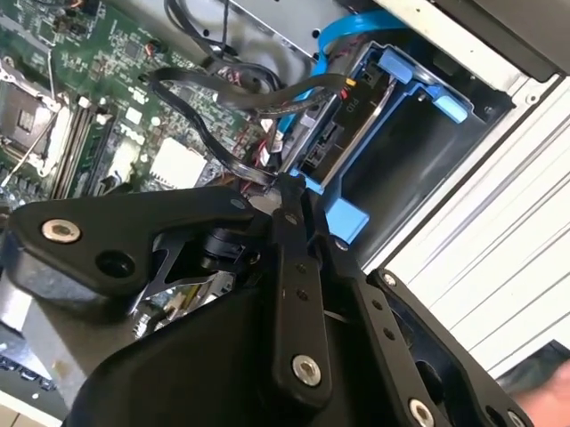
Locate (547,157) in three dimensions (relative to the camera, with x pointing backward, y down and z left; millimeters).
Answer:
(-307, -48, -232)

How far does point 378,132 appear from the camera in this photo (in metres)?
0.304

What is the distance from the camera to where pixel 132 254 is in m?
0.074

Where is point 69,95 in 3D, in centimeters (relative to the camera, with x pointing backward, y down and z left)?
(-33.8, -11.3, 20.7)

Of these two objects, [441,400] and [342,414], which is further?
[441,400]

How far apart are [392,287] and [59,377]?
3.58 inches

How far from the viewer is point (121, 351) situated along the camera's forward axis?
6.2cm

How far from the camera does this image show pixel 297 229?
0.377ft

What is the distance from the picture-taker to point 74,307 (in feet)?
0.219

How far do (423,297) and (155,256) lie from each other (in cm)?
36.2

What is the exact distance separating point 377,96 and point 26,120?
36.0cm

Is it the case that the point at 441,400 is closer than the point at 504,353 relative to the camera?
Yes

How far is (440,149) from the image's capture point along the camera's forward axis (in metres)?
0.205

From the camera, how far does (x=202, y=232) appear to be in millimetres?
102

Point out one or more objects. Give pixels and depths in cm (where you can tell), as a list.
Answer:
- blue wire (331,37)
- disk (331,141): 18.8 cm
- black wire (233,165)

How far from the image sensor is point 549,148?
11.95 inches

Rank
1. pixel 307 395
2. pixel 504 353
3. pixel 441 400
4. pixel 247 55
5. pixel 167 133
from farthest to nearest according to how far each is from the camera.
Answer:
pixel 504 353 > pixel 167 133 > pixel 247 55 > pixel 441 400 > pixel 307 395

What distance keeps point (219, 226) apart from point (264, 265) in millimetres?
18
